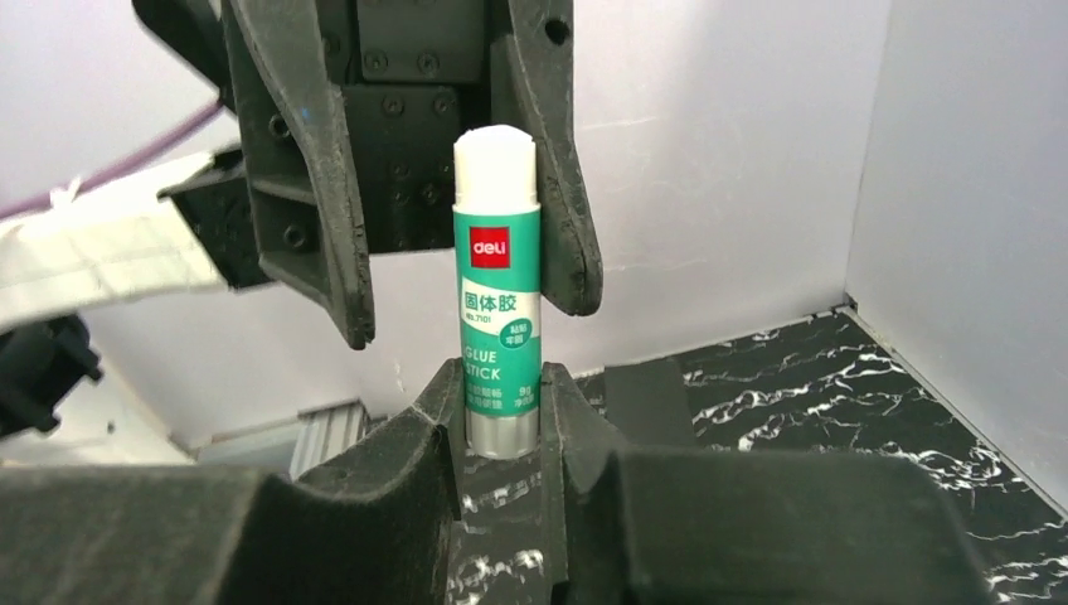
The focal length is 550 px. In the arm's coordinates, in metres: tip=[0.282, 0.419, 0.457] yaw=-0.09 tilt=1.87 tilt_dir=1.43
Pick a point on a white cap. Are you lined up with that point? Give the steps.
White cap: at (495, 156)
Spot straight below the gripper: (506, 372)
Gap right in the image ≈ 0.011 m, after correcting for the viewing angle (in raw pixels, the point is left of the landing spot)
Gap up in the image ≈ -0.004 m
Image right, in the arm's axes = (cos(yaw), sin(yaw)) = (cos(-0.09), sin(-0.09)) = (0.996, -0.090)
Image up, in the arm's axes = (-sin(yaw), cos(yaw)) = (0.090, 0.996)
Move = gap right · image right + gap up · image up = 0.011 · (0.996, -0.090) + (-0.004) · (0.090, 0.996) = (0.011, -0.005) m
New position = tip + move = (0.282, 0.419) + (0.011, -0.005) = (0.293, 0.414) m
Distance to move = √(0.011² + (-0.005)²) = 0.012 m
Lined up (within 0.02 m)? 0.012 < 0.02, so yes
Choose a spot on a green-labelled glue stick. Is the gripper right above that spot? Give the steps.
Green-labelled glue stick: at (495, 211)
Spot straight below the gripper: (506, 372)
Gap right in the image ≈ 0.009 m, after correcting for the viewing angle (in raw pixels, the point is left of the landing spot)
Gap up in the image ≈ -0.007 m, after correcting for the viewing angle (in raw pixels, the point is above the landing spot)
Image right, in the arm's axes = (cos(yaw), sin(yaw)) = (cos(-0.09), sin(-0.09)) = (0.996, -0.090)
Image up, in the arm's axes = (-sin(yaw), cos(yaw)) = (0.090, 0.996)
Move = gap right · image right + gap up · image up = 0.009 · (0.996, -0.090) + (-0.007) · (0.090, 0.996) = (0.008, -0.008) m
New position = tip + move = (0.282, 0.419) + (0.008, -0.008) = (0.290, 0.411) m
Distance to move = √(0.008² + (-0.008)²) = 0.011 m
Lined up (within 0.02 m)? 0.011 < 0.02, so yes
